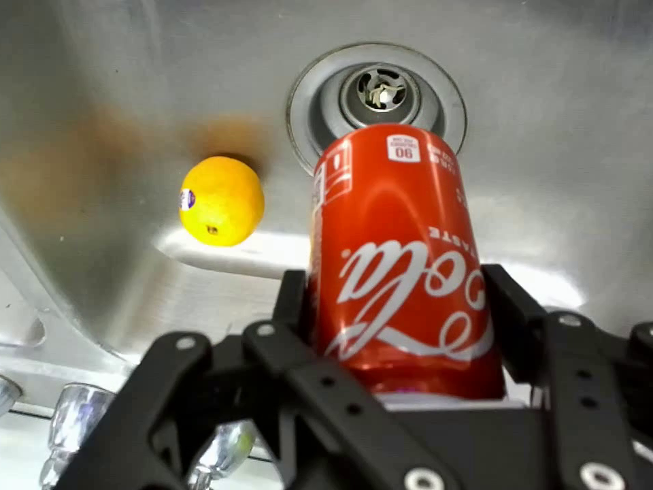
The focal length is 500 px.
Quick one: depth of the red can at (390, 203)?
Around 5.8 inches.
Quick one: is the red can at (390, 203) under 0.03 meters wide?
Nope.
